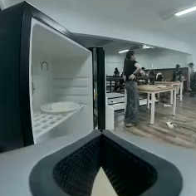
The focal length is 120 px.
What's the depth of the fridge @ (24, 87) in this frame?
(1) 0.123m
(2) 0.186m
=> (2)
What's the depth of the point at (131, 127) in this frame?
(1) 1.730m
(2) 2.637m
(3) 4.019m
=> (2)
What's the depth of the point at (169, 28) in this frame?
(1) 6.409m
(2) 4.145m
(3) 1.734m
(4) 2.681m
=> (2)
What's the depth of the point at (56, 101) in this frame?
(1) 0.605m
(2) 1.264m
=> (1)
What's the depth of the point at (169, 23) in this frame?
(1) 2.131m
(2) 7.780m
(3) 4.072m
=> (3)
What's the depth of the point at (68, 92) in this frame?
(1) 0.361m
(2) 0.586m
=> (2)
